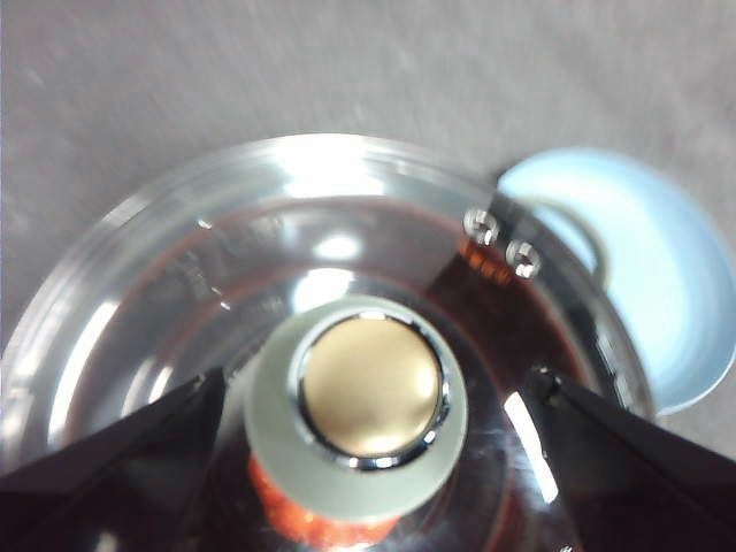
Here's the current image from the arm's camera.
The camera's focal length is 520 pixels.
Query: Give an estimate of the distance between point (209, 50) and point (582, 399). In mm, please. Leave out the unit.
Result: 428
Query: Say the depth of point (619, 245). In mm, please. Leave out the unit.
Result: 410
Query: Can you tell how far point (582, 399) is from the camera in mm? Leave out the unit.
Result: 108
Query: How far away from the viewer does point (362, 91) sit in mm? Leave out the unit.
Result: 439
